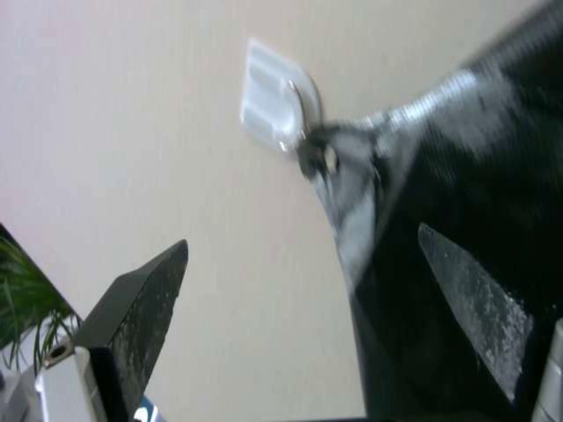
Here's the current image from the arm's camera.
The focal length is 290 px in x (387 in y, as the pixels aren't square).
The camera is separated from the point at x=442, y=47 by 11.9 cm.
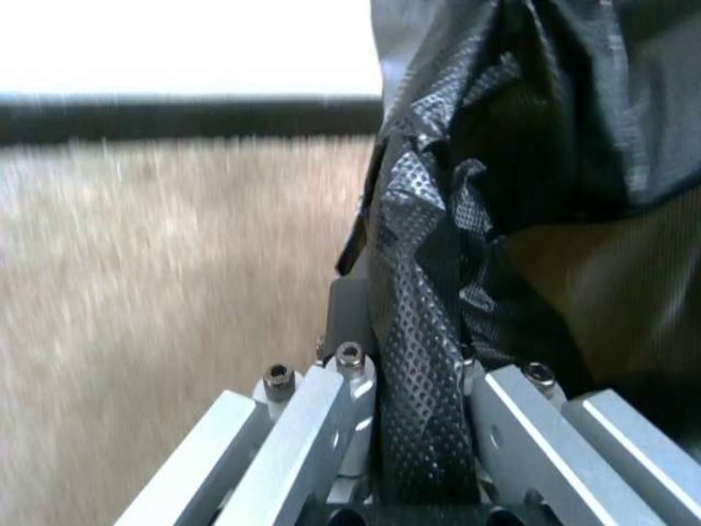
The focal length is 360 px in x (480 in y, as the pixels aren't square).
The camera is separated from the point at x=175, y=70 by 36.1 cm.
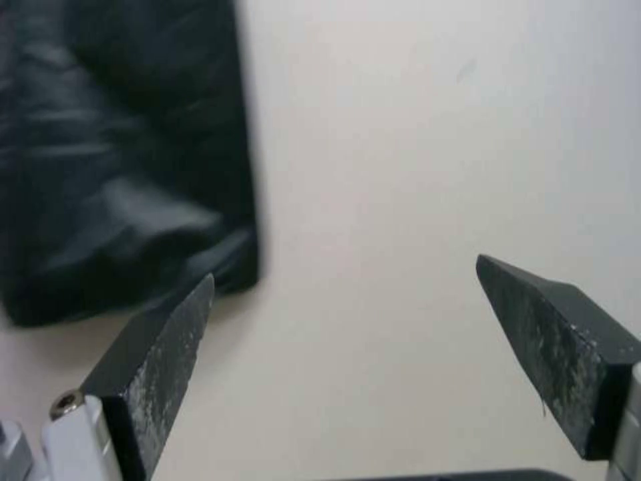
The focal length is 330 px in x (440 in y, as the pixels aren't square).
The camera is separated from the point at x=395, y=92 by 40.2 cm.
